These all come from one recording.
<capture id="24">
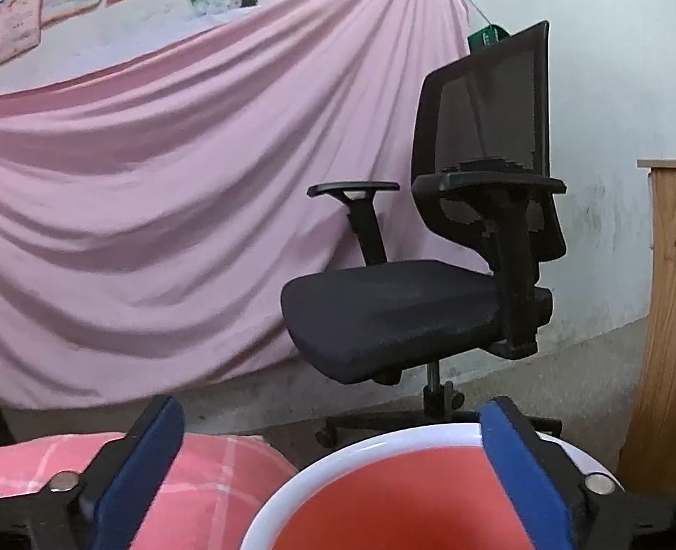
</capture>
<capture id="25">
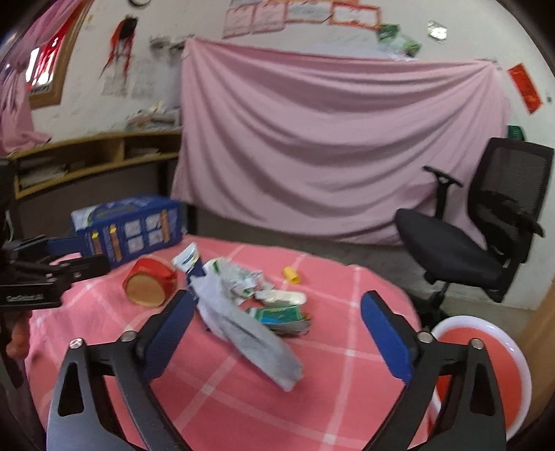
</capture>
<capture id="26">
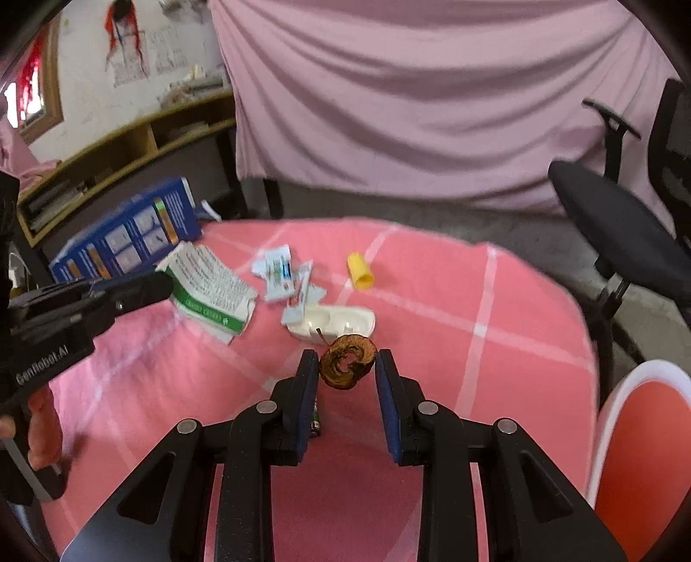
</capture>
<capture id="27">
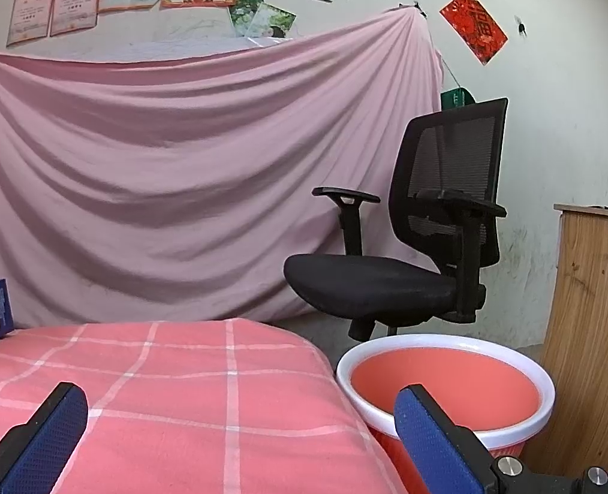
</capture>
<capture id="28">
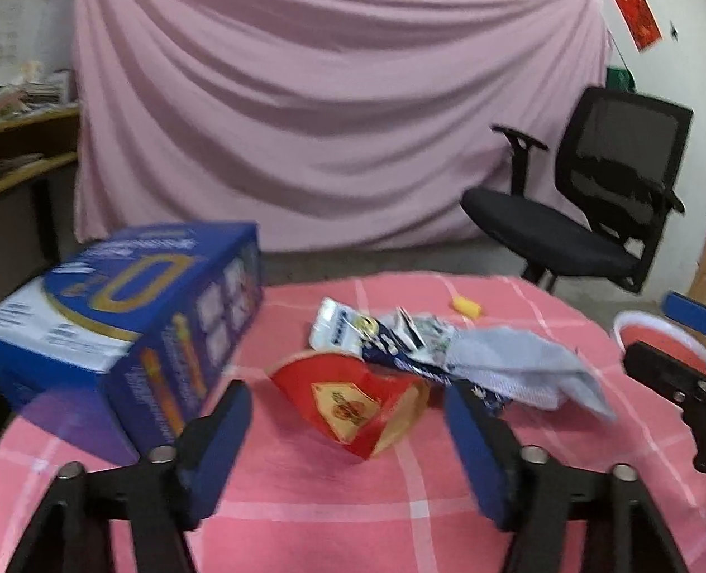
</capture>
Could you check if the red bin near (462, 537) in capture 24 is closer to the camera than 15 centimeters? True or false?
false
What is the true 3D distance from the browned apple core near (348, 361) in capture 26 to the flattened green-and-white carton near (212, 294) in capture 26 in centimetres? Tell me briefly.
Just about 10.7 centimeters.
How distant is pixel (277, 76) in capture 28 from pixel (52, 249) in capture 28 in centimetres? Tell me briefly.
Around 101.3 centimeters.
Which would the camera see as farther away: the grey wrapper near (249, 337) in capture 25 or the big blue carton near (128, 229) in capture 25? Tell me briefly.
The big blue carton is further.
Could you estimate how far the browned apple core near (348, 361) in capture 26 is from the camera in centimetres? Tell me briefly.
11.5 centimeters or so.
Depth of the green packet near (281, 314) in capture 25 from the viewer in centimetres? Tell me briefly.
It's 21.9 centimeters away.
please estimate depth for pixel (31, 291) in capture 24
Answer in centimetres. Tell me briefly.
Looks like 89.9 centimeters.
